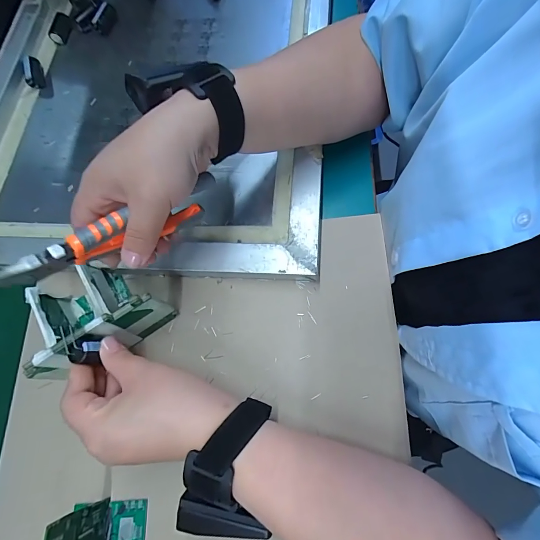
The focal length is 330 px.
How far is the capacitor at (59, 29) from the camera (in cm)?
45.4
